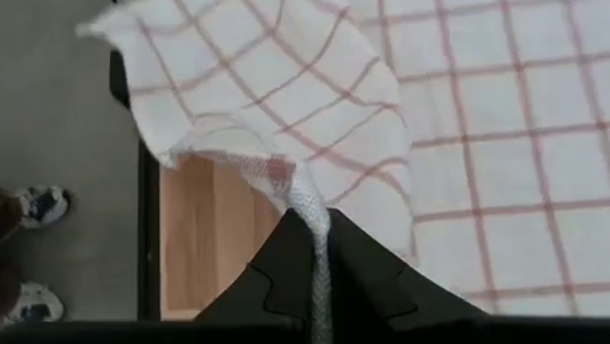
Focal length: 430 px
Which is nearer to us in this shot, the spot at column 101, row 237 or the towel seen at column 492, row 92?
Answer: The towel seen at column 492, row 92
Q: distance between the spot at column 33, row 168 and the towel seen at column 492, row 92?
Answer: 49.1 inches
In this image, is the spot at column 329, row 191 over 7.1 inches away from the camera?
Answer: Yes
I'd like the distance from the camera to the spot at column 158, row 247.
Answer: 14.7 inches
Compare the depth of the spot at column 584, row 300 and the spot at column 33, row 168. Which is farther?
Answer: The spot at column 33, row 168
I'd like the distance from the camera to the spot at column 235, row 96.
Answer: 15.8 inches
Range to the spot at column 455, row 148?
Answer: 14.8 inches
Estimate how far the spot at column 329, row 191 lies from the spot at column 101, row 237 in the physical scene.
Answer: 38.4 inches
